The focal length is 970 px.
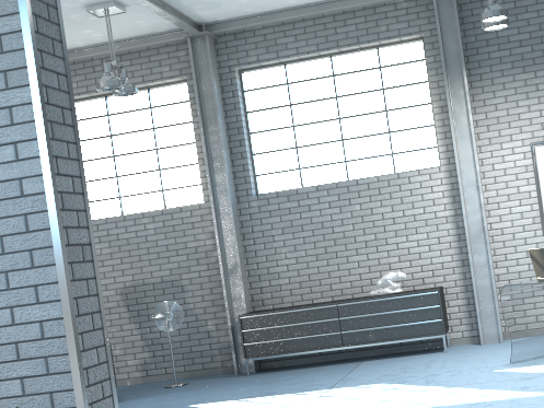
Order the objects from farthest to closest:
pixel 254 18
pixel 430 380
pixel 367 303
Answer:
pixel 254 18 > pixel 367 303 > pixel 430 380

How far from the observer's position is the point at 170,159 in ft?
38.7

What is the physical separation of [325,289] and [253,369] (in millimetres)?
1223

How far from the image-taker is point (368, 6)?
11.0m

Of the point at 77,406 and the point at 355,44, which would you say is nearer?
the point at 77,406

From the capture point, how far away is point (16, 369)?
3.95m

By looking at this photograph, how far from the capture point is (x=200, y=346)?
11.4 meters

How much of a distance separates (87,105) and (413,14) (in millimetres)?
4093

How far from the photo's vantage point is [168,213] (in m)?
11.6

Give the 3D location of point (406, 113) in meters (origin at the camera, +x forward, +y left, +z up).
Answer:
(11.08, -1.54, 1.04)

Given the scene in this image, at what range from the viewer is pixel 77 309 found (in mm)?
3960

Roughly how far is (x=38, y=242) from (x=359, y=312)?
6830 mm

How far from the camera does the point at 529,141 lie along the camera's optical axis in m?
10.5

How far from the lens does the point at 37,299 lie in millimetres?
3936

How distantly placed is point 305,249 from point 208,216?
48.4 inches

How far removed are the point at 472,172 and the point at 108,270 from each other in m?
4.46

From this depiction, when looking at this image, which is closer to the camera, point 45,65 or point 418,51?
point 45,65

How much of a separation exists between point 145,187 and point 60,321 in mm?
8012

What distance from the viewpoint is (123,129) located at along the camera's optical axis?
39.2 ft

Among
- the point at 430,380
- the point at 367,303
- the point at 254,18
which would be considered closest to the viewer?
the point at 430,380

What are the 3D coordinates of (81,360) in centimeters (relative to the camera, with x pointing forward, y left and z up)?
(391, 76, -63)

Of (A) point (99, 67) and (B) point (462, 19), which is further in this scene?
(A) point (99, 67)

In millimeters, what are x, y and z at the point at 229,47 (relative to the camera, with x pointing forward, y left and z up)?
(11427, 483, 1801)
